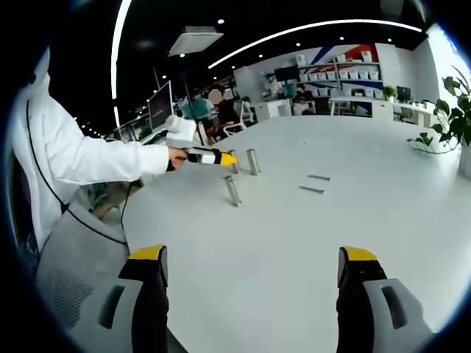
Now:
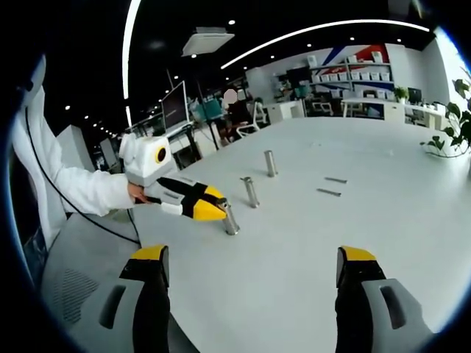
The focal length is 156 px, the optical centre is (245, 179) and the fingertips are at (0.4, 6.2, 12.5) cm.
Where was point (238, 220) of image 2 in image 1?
[221, 220]
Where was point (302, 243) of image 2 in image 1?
[284, 242]
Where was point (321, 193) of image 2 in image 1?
[304, 191]
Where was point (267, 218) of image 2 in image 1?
[249, 216]
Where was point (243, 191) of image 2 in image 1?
[224, 190]
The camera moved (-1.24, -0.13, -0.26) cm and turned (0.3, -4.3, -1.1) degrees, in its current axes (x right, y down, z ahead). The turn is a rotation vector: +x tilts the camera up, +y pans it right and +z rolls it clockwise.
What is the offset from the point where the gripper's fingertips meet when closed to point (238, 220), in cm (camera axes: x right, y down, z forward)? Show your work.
Match in image 1: (221, 220)
Lens distortion: small
Without the rotation = (221, 220) rotated by (-0.3, 4.3, 1.1) degrees = (232, 220)
Disparity in x = 232 - 238 = -6 px, too small to triangulate
Estimated depth: about 28.1 cm
Right of the camera: about -1.1 cm
Down from the camera: about 7.6 cm
Offset = (right, down, depth) - fingertips = (-1.1, 7.6, 28.1) - (0.4, 6.2, 12.5) = (-1.5, 1.4, 15.6) cm
Is that point where the fingertips would close? no
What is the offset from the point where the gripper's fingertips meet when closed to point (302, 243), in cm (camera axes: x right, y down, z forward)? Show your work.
Match in image 1: (284, 242)
Lens distortion: too large to triangulate
Estimated depth: about 19.8 cm
Right of the camera: about 8.1 cm
Down from the camera: about 9.1 cm
Offset = (right, down, depth) - fingertips = (8.1, 9.1, 19.8) - (0.4, 6.2, 12.5) = (7.7, 2.9, 7.3) cm
Is that point where the fingertips would close? no
